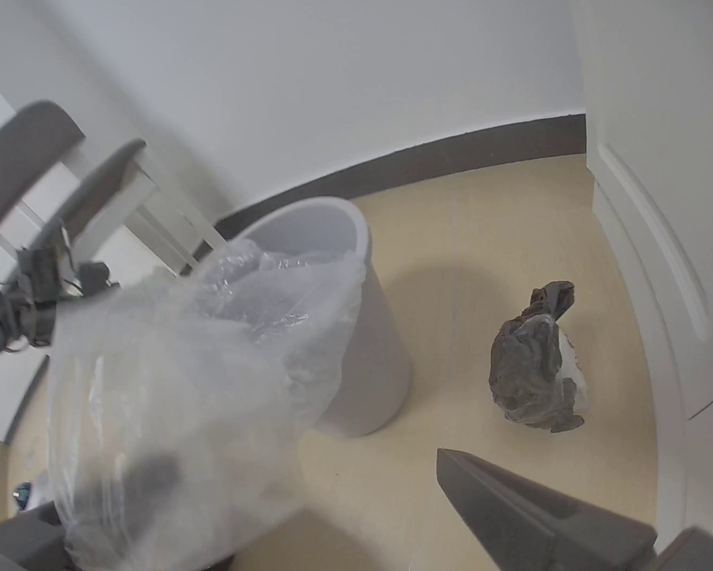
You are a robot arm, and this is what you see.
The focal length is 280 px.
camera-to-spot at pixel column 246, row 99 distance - 599 mm
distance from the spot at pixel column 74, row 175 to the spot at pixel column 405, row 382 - 955 mm
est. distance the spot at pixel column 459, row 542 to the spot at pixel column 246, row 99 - 907 mm
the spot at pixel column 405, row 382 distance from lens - 343 mm
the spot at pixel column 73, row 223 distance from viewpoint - 289 mm
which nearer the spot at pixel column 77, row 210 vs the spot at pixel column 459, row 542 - the spot at pixel column 459, row 542
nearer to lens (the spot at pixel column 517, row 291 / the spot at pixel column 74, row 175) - the spot at pixel column 517, row 291
